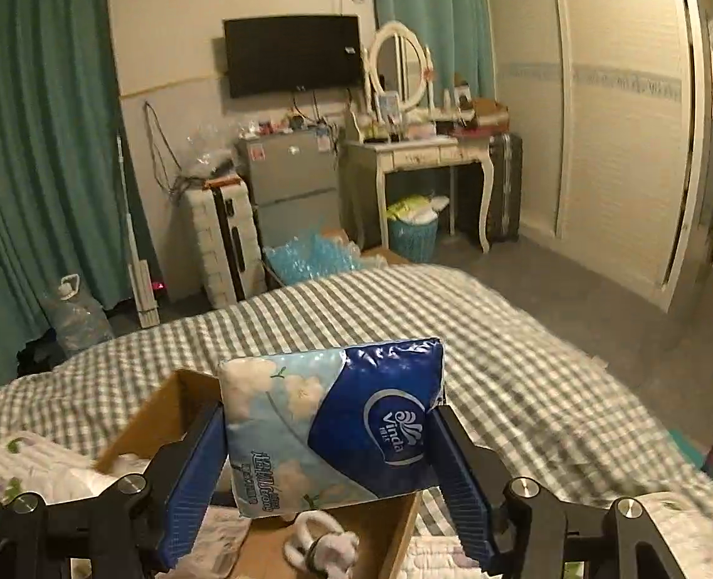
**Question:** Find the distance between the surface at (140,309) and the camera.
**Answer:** It's about 1736 mm away.

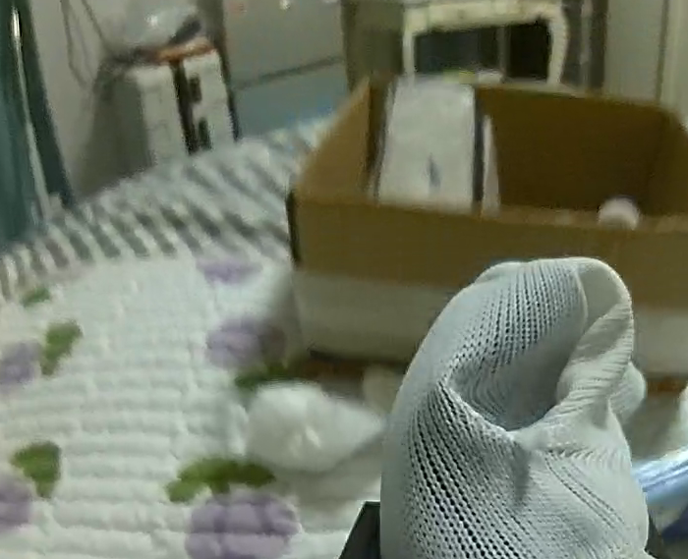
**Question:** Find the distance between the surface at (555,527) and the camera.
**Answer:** It's about 76 mm away.

